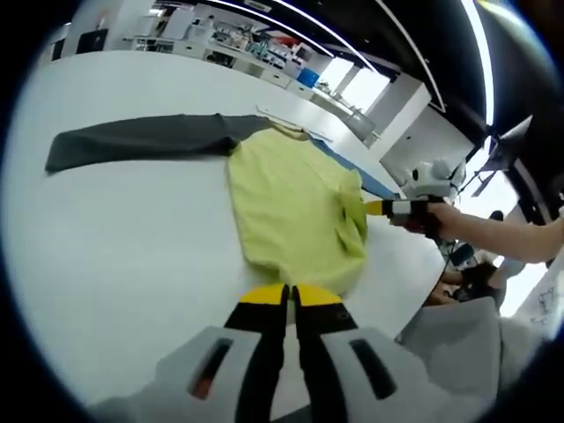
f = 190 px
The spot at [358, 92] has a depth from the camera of 4887 mm.
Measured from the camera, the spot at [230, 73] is 668 mm away.
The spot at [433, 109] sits 3450 mm from the camera.
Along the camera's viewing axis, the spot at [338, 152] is 587 mm out.
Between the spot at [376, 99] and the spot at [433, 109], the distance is 1770 mm.
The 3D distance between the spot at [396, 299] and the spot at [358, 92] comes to 6399 mm.
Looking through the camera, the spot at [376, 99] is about 4408 mm away.
